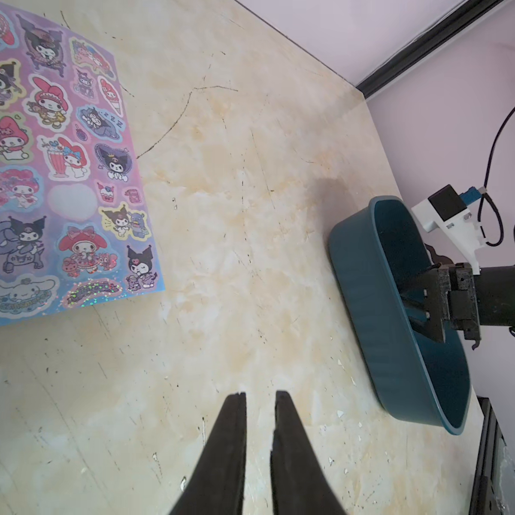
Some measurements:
end effector to the storage box at <361, 277> axial: 19.9 cm
gripper lateral delta to the storage box at <361, 277>: right: 11.4 cm
